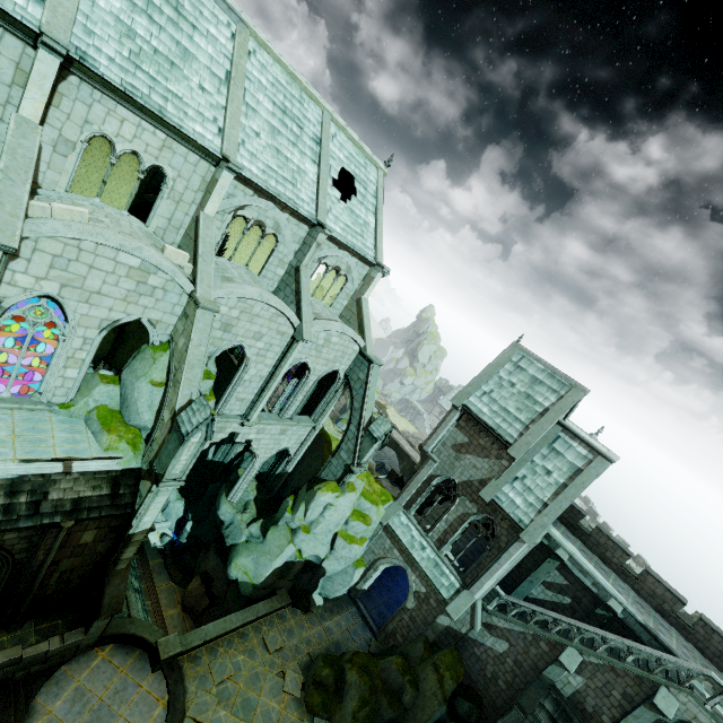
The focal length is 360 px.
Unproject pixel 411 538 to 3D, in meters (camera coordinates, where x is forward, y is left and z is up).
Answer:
(24.73, -3.44, -12.10)

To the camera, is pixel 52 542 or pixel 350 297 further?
pixel 350 297

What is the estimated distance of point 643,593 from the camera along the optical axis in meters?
22.7

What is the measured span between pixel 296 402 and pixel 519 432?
1406cm

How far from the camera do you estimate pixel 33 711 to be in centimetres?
1364

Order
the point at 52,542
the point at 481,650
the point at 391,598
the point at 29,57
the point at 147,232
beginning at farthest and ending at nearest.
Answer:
the point at 391,598 → the point at 481,650 → the point at 147,232 → the point at 52,542 → the point at 29,57

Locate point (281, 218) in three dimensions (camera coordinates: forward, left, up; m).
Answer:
(18.98, 4.18, 7.50)

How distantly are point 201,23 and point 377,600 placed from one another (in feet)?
117

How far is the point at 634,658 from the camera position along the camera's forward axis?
706 inches

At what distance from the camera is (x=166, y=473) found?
13.3 m

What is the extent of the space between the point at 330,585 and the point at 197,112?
89.9 ft

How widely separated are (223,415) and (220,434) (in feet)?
4.38

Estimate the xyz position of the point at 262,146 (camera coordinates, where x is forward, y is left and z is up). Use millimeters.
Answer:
(17609, 4815, 10483)

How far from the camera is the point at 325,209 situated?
67.4 ft

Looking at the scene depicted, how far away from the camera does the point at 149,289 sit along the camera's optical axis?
13773mm

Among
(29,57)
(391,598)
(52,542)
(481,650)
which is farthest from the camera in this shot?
(391,598)

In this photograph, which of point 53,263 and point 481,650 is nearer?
point 53,263

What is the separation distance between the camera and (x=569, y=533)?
82.6ft

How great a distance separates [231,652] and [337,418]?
42.3 m

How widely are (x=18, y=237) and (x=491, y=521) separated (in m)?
25.4

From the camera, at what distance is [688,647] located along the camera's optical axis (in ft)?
67.1

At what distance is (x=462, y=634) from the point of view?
22.2 meters

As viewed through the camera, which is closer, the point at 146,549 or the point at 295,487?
the point at 295,487
